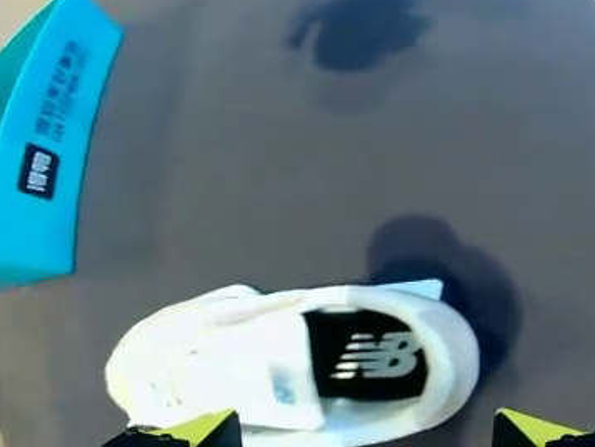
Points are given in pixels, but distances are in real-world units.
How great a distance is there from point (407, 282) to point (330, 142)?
0.434 feet

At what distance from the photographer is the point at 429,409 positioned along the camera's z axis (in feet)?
0.436

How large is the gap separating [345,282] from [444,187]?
107 millimetres

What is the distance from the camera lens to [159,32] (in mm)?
415

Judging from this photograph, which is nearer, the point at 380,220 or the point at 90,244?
the point at 380,220

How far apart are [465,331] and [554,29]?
34.2 centimetres

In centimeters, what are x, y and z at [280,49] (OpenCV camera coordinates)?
(-2.5, -18.2, 33.7)

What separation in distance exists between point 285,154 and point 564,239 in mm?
242

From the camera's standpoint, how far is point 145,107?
377 millimetres

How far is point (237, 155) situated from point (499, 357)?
0.911ft

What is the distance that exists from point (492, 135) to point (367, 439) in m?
0.247

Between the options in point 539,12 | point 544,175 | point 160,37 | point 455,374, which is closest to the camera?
point 455,374

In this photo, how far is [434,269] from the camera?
0.245 metres

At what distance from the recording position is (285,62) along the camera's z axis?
33.0 centimetres

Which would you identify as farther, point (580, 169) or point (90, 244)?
point (90, 244)

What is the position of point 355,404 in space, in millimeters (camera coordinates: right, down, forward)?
(33, 111, 195)

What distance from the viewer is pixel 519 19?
27.3 cm

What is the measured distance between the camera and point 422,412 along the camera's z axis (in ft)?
0.447

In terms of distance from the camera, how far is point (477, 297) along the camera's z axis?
0.230 metres

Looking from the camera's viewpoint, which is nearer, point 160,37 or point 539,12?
point 539,12

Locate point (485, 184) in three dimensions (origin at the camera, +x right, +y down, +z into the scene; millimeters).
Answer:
(145, -35, 247)

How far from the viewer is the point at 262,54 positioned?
1.123 ft

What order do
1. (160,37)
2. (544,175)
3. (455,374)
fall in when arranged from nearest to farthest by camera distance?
(455,374) → (544,175) → (160,37)
